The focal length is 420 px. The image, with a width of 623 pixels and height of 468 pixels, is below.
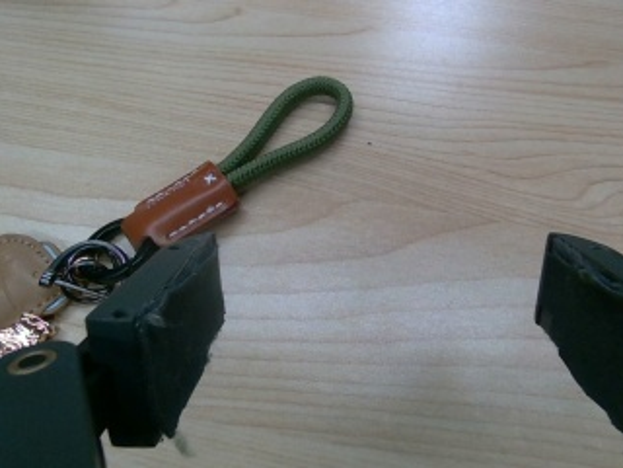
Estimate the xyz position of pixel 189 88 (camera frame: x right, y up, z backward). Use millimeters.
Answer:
(-53, 64, -190)

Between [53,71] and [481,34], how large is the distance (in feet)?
0.655

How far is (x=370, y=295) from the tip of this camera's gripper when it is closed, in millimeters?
40

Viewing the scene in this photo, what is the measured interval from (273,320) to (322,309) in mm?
17

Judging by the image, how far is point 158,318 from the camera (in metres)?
0.071

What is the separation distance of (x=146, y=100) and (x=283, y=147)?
69 mm

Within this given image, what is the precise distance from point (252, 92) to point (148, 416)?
0.492 ft

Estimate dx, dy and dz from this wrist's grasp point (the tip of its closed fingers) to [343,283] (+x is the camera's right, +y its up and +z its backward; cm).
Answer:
(-0.6, -1.1, -3.9)

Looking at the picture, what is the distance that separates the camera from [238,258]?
15.6cm

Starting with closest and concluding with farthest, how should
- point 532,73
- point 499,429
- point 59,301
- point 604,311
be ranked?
point 604,311, point 499,429, point 59,301, point 532,73

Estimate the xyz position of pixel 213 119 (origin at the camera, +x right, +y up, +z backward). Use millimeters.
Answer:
(-41, 48, -183)

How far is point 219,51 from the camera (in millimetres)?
200

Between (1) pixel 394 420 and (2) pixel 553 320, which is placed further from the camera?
(1) pixel 394 420

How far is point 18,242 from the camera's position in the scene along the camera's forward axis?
0.155 m

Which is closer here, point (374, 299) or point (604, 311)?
point (604, 311)

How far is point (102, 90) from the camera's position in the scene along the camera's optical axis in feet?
0.629

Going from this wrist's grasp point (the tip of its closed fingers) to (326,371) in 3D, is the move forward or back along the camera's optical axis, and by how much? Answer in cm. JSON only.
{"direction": "forward", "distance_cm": 2.7}

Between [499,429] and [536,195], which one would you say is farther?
[536,195]

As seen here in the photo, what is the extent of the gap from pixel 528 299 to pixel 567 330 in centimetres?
6.8

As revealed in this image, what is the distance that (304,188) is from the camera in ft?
0.548

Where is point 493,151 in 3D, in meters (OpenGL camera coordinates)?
(0.076, 0.035, -0.171)

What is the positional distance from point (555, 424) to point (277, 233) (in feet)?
0.371

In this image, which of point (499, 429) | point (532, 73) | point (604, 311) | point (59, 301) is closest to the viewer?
point (604, 311)

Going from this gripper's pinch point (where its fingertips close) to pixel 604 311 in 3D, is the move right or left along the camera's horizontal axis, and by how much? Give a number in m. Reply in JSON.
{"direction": "right", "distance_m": 0.034}

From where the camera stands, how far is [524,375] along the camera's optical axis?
13.4 centimetres

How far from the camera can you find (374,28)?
20.3 centimetres

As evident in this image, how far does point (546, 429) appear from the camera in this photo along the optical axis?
0.418 ft
